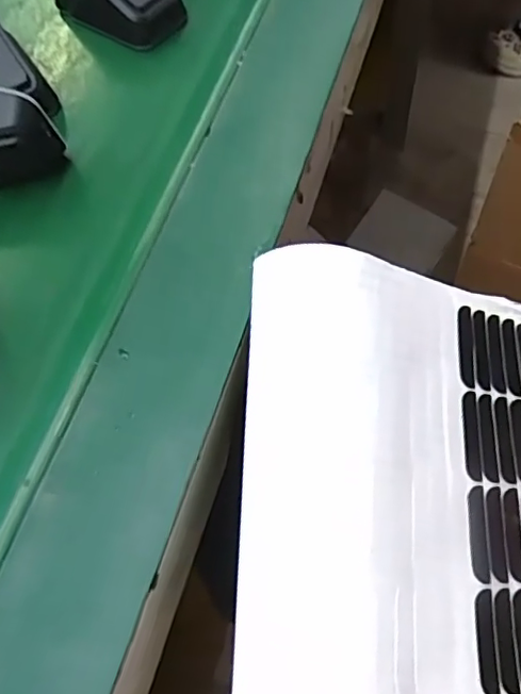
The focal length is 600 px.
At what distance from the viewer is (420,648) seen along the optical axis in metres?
0.20

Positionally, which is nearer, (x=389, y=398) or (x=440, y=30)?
(x=389, y=398)

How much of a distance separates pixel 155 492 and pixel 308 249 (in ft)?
0.36

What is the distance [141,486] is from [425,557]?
10.8 centimetres

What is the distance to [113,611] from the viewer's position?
8.26 inches

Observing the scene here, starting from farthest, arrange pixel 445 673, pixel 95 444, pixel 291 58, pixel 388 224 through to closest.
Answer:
1. pixel 388 224
2. pixel 291 58
3. pixel 95 444
4. pixel 445 673

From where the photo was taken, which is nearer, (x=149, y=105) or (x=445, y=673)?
(x=445, y=673)

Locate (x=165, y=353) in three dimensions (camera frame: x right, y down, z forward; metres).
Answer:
(-0.036, 0.004, 0.255)

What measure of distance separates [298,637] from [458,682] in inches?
2.43

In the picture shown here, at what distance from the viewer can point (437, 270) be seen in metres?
1.17

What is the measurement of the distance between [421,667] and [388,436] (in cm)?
8.0

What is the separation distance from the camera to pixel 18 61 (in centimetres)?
32.3

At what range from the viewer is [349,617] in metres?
0.19

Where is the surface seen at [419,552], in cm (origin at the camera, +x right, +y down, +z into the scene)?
(5.9, 7.5, 20.5)

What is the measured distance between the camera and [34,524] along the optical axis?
222 millimetres

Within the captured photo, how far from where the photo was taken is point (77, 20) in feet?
1.22

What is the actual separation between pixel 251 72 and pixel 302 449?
223 mm

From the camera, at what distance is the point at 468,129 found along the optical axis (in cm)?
128.4

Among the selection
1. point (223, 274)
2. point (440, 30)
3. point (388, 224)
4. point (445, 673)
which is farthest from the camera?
point (440, 30)

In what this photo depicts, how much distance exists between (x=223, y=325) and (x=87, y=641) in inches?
5.08

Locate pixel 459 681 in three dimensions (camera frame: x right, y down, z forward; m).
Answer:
(0.071, 0.119, 0.196)

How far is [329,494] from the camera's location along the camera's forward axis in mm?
205

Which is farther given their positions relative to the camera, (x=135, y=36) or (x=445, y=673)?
(x=135, y=36)
